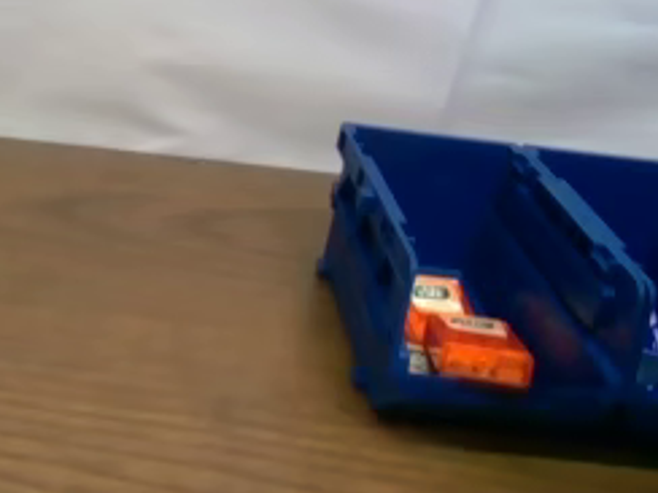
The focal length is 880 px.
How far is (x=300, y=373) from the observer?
16.59 inches

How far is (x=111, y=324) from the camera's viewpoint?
41.9cm

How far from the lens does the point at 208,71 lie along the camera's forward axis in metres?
0.59

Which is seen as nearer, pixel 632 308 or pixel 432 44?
pixel 632 308

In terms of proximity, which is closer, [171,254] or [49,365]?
[49,365]

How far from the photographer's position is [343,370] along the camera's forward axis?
43.3cm

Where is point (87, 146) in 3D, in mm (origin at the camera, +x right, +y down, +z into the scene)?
(-168, -71, 599)

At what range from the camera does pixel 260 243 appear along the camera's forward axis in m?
0.53

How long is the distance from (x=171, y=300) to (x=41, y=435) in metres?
0.13

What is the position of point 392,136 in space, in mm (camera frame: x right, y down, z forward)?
(31, -59, 498)

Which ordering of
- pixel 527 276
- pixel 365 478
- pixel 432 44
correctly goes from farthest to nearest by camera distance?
pixel 432 44, pixel 527 276, pixel 365 478

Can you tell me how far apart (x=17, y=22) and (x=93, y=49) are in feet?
0.17

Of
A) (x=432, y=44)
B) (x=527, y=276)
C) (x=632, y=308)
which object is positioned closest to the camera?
(x=632, y=308)

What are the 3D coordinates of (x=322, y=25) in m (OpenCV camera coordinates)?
(-0.007, -0.143, 0.592)

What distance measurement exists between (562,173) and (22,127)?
1.119 feet

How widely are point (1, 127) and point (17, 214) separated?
121 millimetres

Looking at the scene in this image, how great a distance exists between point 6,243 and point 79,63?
6.52 inches

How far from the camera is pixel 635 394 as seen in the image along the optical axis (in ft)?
1.31

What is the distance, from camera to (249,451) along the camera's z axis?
36.4 centimetres

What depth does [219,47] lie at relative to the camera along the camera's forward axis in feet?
1.92

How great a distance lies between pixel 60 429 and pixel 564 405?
0.692ft

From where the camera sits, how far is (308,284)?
1.630 feet
